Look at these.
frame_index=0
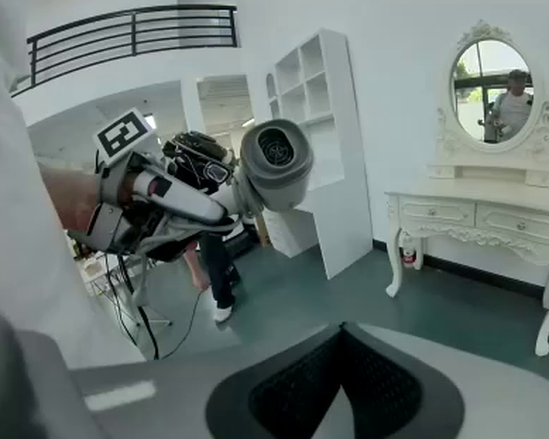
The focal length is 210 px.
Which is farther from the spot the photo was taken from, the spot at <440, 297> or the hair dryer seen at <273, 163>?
The spot at <440, 297>.
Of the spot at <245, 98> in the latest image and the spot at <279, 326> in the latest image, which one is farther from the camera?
The spot at <245, 98> in the latest image.
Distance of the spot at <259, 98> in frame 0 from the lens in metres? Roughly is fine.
Approximately 2.7 meters.
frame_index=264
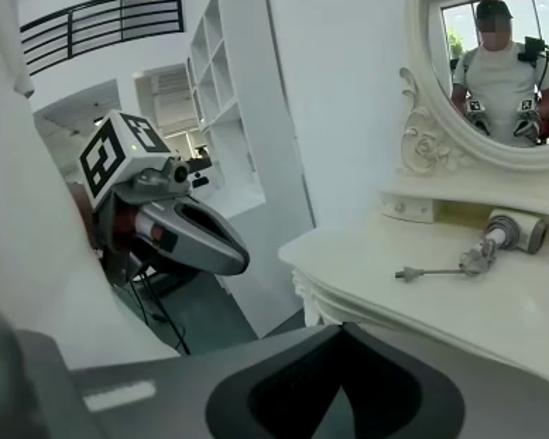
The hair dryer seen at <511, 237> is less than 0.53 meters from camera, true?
Yes.
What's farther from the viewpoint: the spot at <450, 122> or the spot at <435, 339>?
The spot at <450, 122>.
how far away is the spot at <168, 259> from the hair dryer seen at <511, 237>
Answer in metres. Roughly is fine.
Approximately 0.5 meters.
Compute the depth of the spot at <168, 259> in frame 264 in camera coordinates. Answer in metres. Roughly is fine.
Approximately 0.2 meters.
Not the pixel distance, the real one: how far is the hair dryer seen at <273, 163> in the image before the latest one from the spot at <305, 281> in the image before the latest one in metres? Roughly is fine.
Approximately 1.7 meters.
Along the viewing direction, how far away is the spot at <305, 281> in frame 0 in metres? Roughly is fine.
Approximately 1.7 meters.
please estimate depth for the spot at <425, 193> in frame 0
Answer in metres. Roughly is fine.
Approximately 0.8 meters.
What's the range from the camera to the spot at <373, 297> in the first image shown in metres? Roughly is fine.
Approximately 1.3 meters.
